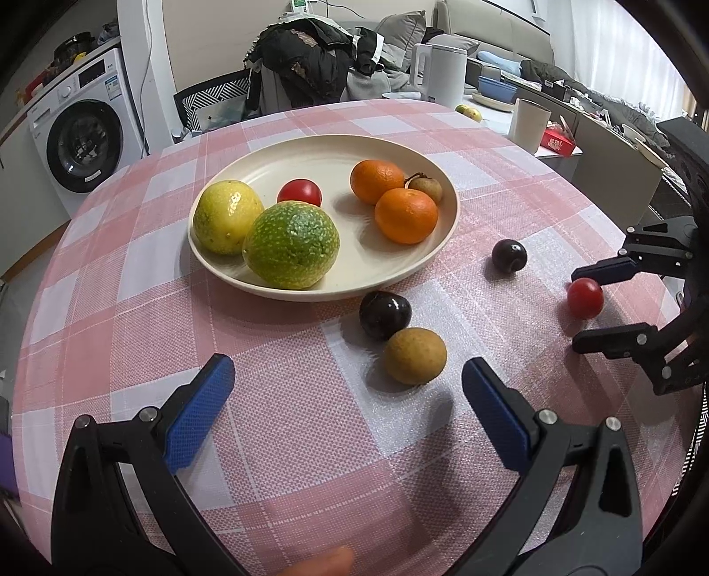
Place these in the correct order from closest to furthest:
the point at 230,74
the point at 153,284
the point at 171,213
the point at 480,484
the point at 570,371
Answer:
the point at 480,484, the point at 570,371, the point at 153,284, the point at 171,213, the point at 230,74

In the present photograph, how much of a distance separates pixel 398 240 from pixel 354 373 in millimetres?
100

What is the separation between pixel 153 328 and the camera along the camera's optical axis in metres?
0.162

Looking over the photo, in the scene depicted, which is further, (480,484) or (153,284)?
(153,284)

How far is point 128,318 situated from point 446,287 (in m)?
0.247

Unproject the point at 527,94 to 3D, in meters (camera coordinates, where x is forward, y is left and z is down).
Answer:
(0.924, -0.924, -0.944)

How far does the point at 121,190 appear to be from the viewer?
0.315 meters

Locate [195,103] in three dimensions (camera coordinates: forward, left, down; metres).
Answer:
(1.391, 1.053, -1.213)

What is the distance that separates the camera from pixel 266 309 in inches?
6.84

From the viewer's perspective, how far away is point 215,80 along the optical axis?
133.1 cm

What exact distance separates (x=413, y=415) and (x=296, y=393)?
0.210ft

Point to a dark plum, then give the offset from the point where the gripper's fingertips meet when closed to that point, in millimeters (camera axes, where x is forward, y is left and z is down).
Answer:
(383,314), offset (15, -20, -15)

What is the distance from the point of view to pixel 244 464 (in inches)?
4.36

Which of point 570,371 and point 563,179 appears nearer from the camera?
point 570,371

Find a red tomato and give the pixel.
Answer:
(584, 298)

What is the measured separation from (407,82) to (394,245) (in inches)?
58.83

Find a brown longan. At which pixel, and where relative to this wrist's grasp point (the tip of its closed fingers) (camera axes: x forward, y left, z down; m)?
[414,361], offset (-0.005, -0.033, 0.006)

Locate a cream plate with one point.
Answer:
(445, 231)

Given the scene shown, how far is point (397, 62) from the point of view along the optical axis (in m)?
1.204

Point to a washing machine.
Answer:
(82,132)

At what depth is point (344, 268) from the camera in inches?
7.44

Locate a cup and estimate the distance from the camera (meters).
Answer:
[529,126], 0.534 meters

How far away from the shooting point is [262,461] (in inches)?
4.43
